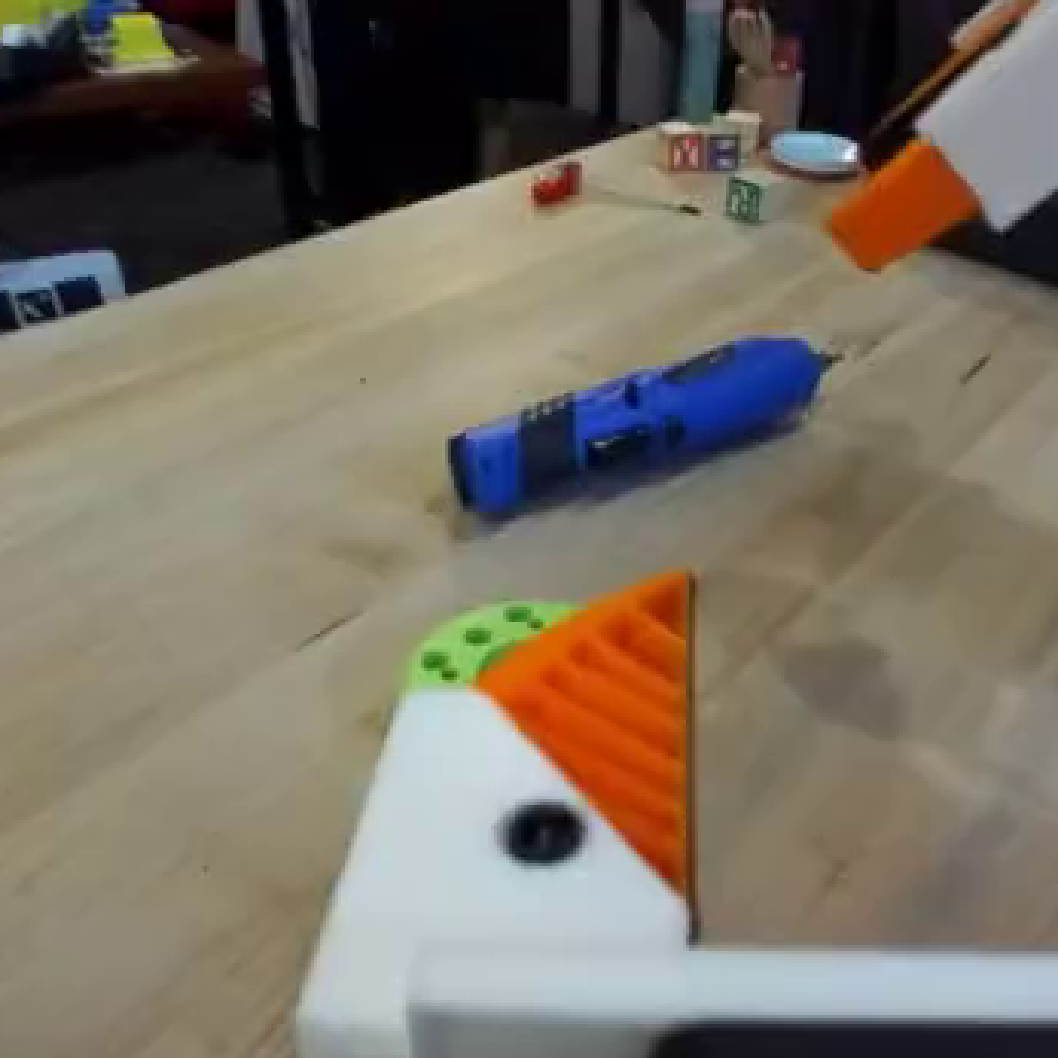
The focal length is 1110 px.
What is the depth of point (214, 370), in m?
0.585
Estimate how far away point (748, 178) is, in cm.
81.5
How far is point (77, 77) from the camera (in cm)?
135.1
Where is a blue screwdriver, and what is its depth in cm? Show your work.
Location: (669, 413)
Opposite edges: (630, 376), (657, 464)
Apparent size = sqrt((657 - 630)^2 + (464 - 376)^2) = 92 px
Physical size: about 4.3 cm
Distance from the camera = focal length * physical size / apparent size = 1110 * 4.3 / 92 = 51.9 cm
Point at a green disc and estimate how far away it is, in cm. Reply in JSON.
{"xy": [464, 644], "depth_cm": 39.8}
